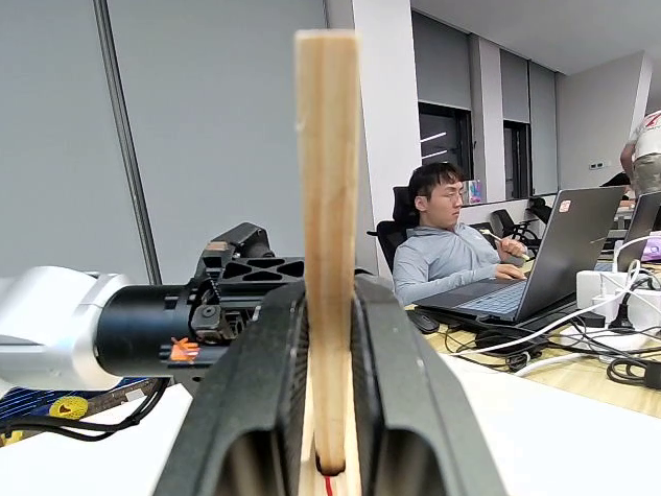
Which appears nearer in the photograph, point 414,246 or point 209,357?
point 209,357

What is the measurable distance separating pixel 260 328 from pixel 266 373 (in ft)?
0.042

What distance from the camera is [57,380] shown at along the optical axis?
152mm

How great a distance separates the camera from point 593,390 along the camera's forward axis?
1.298 ft

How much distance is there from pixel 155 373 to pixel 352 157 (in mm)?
153

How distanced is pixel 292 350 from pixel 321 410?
0.168 feet

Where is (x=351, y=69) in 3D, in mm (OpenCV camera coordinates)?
(4, -34, 63)

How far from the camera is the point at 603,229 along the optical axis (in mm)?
683

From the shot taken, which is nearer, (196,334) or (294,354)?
(294,354)

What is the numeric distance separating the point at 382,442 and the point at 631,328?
2.139ft

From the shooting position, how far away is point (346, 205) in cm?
7.2

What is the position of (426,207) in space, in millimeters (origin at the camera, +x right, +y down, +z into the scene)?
(355, -149, 1183)

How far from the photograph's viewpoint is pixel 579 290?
604mm

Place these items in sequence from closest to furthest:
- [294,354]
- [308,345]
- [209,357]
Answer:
[294,354] → [308,345] → [209,357]

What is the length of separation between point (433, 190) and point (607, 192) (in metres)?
0.554

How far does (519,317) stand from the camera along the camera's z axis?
1.858ft

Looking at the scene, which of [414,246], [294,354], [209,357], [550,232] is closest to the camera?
[294,354]

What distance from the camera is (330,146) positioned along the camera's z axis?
6.8cm

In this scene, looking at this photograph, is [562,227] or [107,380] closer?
[107,380]

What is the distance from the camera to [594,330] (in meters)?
0.514

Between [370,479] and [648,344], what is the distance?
0.616m

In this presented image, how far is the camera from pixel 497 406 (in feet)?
1.229

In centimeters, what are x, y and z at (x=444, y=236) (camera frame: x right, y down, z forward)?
(42.7, -4.2, 119.5)
